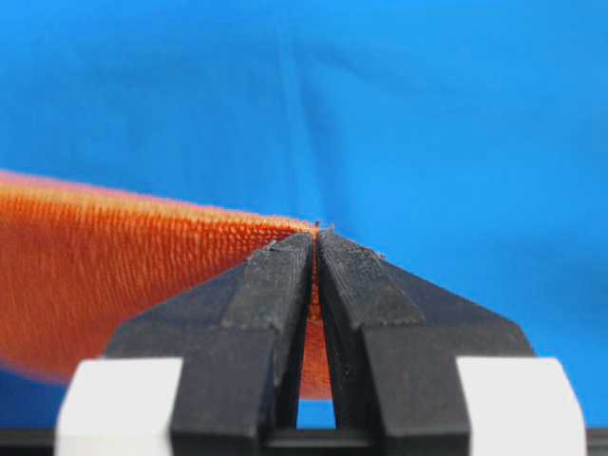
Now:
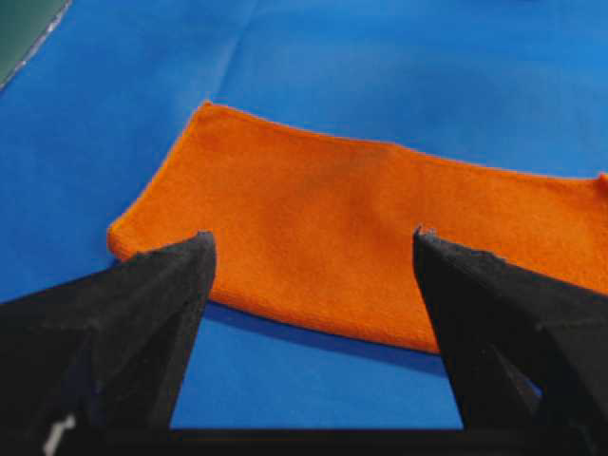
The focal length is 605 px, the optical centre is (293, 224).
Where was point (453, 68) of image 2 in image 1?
[154, 62]
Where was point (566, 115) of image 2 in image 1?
[288, 91]
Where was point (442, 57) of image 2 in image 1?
[139, 48]
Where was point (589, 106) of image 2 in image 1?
[312, 71]
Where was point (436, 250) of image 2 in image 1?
on the gripper
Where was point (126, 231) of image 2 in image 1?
out of view
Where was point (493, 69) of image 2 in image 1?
[201, 49]
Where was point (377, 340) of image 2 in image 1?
out of view
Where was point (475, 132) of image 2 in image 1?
[188, 147]
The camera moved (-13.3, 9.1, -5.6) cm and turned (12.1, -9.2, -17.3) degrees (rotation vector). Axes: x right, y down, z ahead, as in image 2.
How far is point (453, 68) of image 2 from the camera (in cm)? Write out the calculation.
In image 1: (154, 62)
Lens distortion: small
Without the rotation = (154, 62) rotated by (-12.1, 9.2, 17.3) degrees = (288, 176)
Disparity in x = 288 − 453 = -165 px
Pixels from centre = 288 − 293 = -5 px
Depth = (focal length × move right − pixels from centre × move ahead) ÷ disparity = (605 × (-13.3) − (-5) × (-5.6)) ÷ (-165) = (-8046.5 − 28) ÷ (-165) = -8074.5 ÷ (-165) = 48.9 cm
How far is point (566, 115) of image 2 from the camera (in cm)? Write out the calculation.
In image 1: (288, 91)
Lens distortion: small
Without the rotation = (288, 91) rotated by (-12.1, 9.2, 17.3) degrees = (404, 237)
Disparity in x = 404 − 566 = -162 px
Pixels from centre = 404 − 293 = 111 px
Depth = (focal length × move right − pixels from centre × move ahead) ÷ disparity = (605 × (-13.3) − 111 × (-5.6)) ÷ (-162) = (-8046.5 − (-621.6)) ÷ (-162) = -7424.9 ÷ (-162) = 45.8 cm
